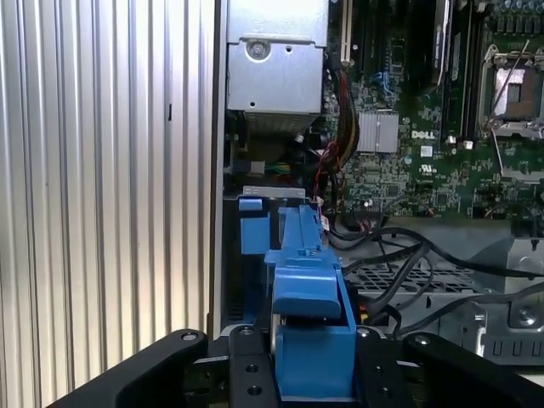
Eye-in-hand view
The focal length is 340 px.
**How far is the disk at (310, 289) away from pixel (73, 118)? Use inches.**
14.8 inches.

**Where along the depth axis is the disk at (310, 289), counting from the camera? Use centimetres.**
9.4 centimetres.

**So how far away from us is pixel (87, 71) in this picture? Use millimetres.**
363 millimetres.

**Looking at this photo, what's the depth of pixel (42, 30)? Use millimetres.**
357 millimetres.

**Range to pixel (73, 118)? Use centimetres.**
36.6 centimetres.

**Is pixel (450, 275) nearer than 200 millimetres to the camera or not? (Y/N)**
N.

